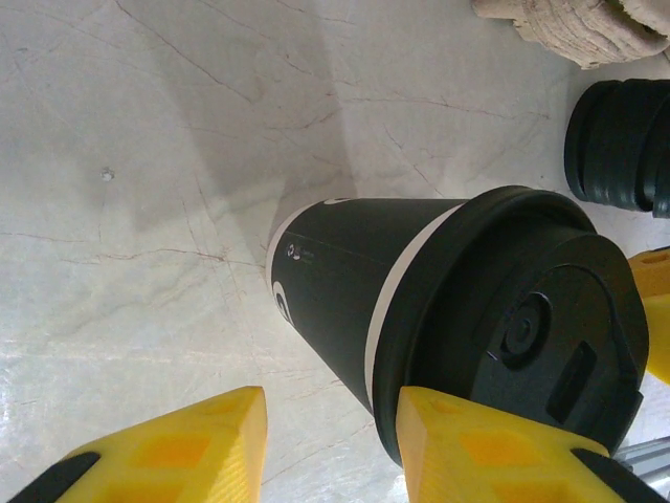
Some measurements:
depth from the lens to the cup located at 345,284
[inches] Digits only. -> 4.8
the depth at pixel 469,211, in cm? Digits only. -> 10.1
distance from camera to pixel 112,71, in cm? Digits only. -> 14.3
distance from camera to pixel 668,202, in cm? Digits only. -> 26.1
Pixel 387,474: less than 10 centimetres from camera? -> no
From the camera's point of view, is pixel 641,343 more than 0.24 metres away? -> no
